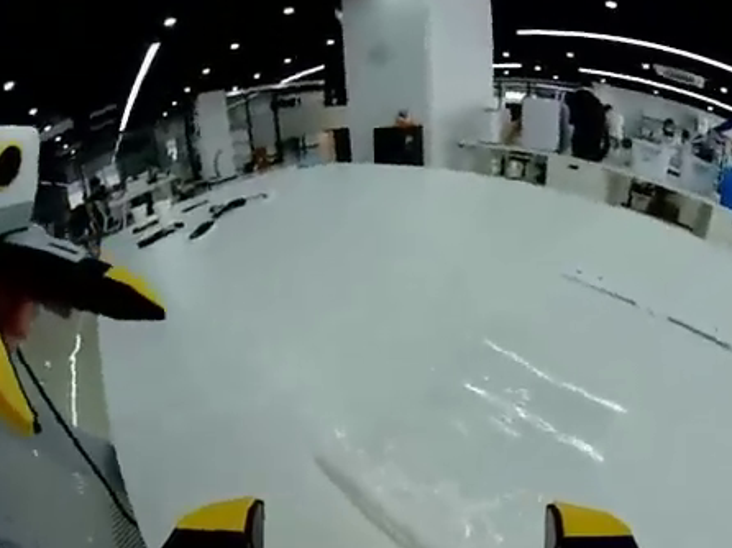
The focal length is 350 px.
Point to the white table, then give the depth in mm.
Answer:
[368,296], 437 mm

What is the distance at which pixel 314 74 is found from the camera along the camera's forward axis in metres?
5.49

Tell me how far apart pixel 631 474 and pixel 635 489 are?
0.045 ft

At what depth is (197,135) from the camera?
5007 mm

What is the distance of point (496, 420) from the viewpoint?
0.24 m

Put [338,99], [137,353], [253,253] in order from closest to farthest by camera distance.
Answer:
[137,353], [253,253], [338,99]

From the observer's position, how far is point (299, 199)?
1.01 metres

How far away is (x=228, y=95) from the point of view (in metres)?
5.07

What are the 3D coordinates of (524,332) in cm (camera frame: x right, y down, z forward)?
(16.8, 5.8, 33.7)

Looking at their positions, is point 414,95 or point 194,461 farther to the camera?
point 414,95

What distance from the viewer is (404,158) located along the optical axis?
2587mm

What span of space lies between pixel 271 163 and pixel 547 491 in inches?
242.31

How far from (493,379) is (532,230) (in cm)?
43.3

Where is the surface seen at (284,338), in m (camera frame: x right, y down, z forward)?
(-0.091, 0.070, 0.374)

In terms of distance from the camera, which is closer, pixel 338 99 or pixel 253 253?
pixel 253 253

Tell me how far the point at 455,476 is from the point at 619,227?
734mm

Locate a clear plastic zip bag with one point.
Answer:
[442,493]

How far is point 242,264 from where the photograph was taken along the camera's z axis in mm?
593

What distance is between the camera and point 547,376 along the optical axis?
0.897 ft
